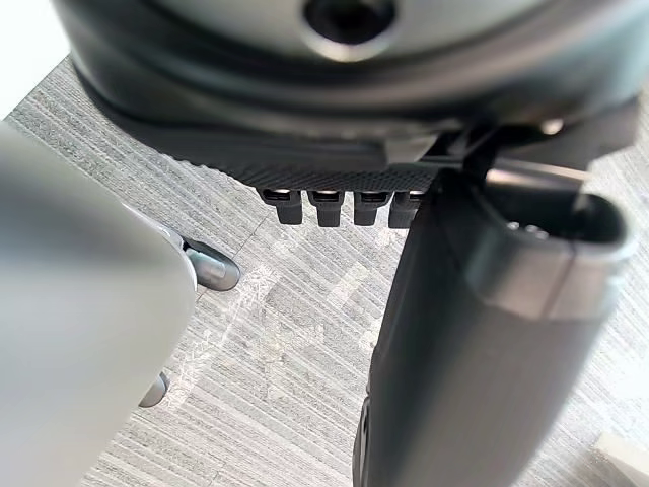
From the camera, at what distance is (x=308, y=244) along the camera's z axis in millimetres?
616

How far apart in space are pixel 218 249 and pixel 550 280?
0.589 m

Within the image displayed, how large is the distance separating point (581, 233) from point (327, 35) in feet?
0.159

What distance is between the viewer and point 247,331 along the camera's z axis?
1.966 ft

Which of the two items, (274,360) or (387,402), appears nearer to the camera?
(387,402)

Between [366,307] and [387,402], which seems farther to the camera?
[366,307]

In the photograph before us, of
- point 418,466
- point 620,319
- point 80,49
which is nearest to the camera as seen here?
point 80,49

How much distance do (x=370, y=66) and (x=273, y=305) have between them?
23.40 inches

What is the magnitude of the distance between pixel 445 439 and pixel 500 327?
26 millimetres

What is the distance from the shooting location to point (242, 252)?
585 mm

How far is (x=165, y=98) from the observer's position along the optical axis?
0.047 m

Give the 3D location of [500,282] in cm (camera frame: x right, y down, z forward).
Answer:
(2.4, 0.4, 4.5)

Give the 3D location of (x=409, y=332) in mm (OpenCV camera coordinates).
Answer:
(14, 15, 60)

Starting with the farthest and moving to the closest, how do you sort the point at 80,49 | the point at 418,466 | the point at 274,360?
the point at 274,360 → the point at 418,466 → the point at 80,49

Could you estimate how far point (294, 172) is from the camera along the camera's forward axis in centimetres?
6.7

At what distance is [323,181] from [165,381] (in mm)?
633

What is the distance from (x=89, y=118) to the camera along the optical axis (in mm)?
508

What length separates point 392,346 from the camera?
65 mm

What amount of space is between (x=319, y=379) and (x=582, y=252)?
26.05 inches

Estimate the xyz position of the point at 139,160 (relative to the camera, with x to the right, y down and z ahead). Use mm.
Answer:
(-344, -170, 529)

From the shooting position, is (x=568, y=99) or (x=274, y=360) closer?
(x=568, y=99)

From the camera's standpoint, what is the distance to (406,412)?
62mm

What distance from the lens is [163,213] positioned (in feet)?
1.785
